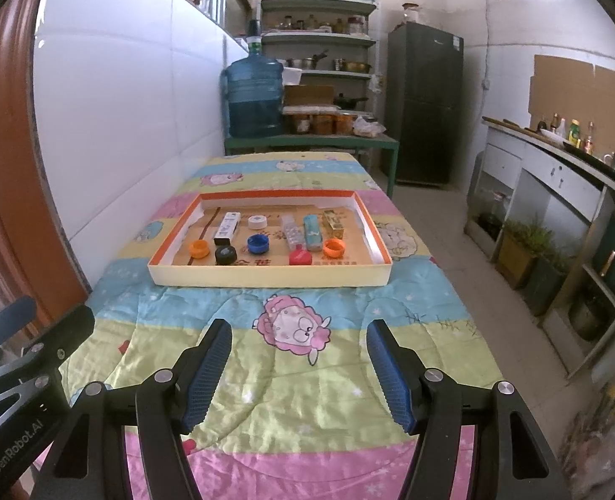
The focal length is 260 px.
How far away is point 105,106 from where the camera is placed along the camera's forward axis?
28.0 cm

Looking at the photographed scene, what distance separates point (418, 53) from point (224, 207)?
81.14 inches

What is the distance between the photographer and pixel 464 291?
103.5 centimetres

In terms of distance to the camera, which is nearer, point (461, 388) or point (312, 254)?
point (461, 388)

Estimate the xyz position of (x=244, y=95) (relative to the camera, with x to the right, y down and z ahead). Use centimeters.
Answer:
(-28.0, -69.4, 99.8)

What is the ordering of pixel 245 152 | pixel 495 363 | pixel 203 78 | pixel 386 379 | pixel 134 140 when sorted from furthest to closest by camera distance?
pixel 245 152, pixel 203 78, pixel 134 140, pixel 495 363, pixel 386 379

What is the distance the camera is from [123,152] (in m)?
0.36

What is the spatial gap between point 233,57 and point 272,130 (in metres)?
0.52

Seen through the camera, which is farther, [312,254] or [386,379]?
[312,254]

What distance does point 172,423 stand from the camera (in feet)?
0.17

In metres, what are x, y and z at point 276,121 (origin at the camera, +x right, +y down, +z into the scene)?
(-0.141, -0.591, 1.086)

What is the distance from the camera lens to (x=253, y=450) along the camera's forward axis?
148 mm

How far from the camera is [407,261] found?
34.9cm

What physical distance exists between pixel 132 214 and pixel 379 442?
1.653ft

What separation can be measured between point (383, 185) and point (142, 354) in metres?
2.13

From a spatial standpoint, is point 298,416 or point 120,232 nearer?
point 298,416

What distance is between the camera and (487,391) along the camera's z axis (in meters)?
0.06

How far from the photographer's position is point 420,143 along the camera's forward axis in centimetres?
193.1

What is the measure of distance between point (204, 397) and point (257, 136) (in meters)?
1.17

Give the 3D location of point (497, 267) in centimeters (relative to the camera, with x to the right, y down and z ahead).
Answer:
(103.0, 8.6, 113.1)

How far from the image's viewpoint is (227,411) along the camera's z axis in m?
0.17

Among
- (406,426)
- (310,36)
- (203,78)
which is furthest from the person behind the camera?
(310,36)

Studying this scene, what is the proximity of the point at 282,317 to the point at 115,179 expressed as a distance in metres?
0.37
